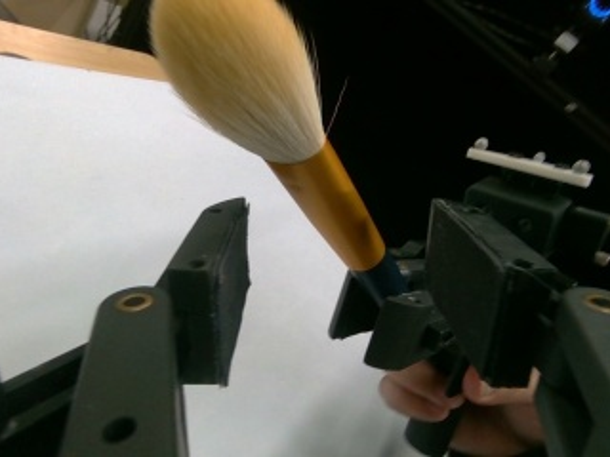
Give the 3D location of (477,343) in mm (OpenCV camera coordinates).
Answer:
(36, 24, 86)

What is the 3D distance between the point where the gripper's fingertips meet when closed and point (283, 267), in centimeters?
28.0

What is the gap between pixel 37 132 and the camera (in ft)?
1.010

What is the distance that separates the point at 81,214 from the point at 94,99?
0.164 m

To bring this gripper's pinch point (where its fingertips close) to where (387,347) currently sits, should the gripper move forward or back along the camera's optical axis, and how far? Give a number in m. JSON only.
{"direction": "forward", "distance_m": 0.019}

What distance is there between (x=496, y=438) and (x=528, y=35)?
84.0 cm

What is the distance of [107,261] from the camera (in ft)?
0.866

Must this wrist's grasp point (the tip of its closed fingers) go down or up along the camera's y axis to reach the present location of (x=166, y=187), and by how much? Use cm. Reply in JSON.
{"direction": "up", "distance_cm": 3.8}

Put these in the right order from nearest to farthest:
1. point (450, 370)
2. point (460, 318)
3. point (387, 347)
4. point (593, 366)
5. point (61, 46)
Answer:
point (593, 366)
point (460, 318)
point (387, 347)
point (450, 370)
point (61, 46)

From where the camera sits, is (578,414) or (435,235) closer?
(578,414)

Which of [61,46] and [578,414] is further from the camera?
[61,46]

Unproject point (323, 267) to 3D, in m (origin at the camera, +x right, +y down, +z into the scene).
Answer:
(0.018, 0.041, 0.433)

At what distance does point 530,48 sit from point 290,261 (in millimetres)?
733

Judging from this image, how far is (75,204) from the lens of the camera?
0.281m

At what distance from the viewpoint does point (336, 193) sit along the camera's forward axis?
0.102m

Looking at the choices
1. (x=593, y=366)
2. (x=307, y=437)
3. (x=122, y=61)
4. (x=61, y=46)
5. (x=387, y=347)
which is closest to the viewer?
(x=593, y=366)

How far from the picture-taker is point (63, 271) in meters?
0.239

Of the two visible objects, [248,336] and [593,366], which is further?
[248,336]

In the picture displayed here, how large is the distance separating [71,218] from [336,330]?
211 mm

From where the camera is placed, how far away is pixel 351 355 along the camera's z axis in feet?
1.171

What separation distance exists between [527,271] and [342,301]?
7.3 cm

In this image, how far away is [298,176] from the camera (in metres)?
0.098

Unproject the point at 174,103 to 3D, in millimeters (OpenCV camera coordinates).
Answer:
(-155, -148, 488)

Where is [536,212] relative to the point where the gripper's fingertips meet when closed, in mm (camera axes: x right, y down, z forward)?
(100, -10, 82)

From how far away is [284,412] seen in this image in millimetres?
269

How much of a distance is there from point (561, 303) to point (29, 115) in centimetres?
37.0

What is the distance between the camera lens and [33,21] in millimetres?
1766
